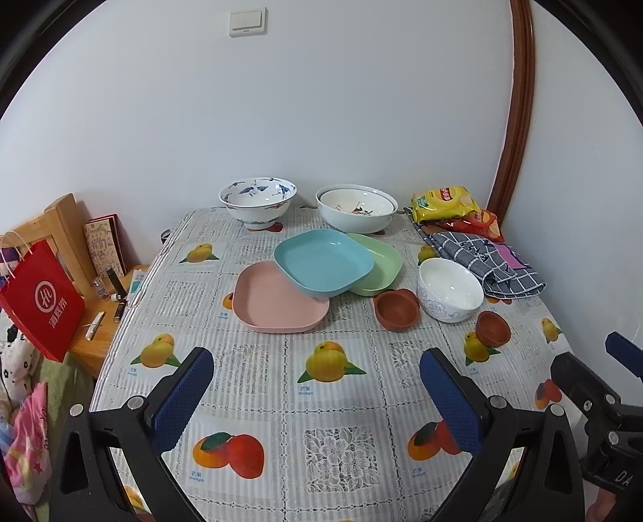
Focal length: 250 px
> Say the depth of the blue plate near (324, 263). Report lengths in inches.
16.1 inches from the camera.
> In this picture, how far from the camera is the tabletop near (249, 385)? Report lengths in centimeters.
About 27.7 centimeters.
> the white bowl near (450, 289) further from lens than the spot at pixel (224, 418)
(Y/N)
Y
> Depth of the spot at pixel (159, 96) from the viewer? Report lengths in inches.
16.3 inches from the camera.
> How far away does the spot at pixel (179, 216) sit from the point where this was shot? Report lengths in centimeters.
Its depth is about 63.8 centimeters.
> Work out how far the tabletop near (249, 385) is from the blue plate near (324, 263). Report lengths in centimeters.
Just about 22.6 centimeters.
